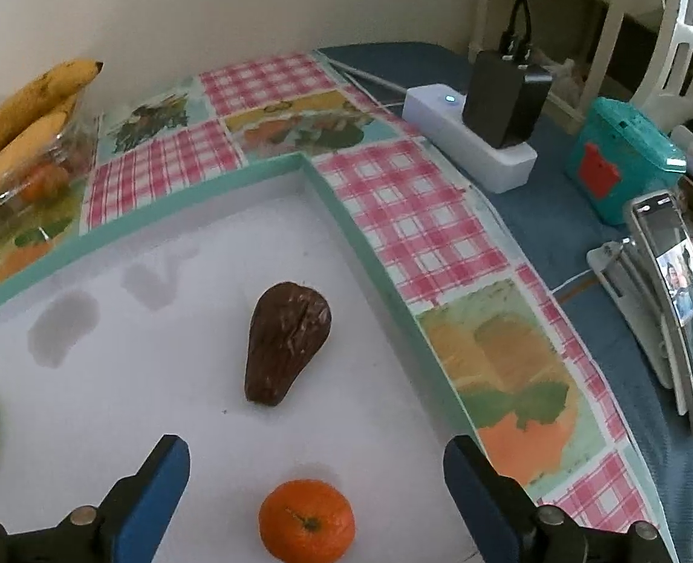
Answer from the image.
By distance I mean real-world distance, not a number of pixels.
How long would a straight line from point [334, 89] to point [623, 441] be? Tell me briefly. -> Somewhere around 0.370 m.
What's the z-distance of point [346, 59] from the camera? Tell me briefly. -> 0.384 m.
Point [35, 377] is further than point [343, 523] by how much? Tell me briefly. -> 0.045 m, approximately.
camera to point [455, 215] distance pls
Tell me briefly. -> 0.231 m.
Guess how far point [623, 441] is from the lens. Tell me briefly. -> About 0.154 m from the camera.
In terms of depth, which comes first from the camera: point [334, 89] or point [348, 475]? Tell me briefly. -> It looks like point [348, 475] is nearer.
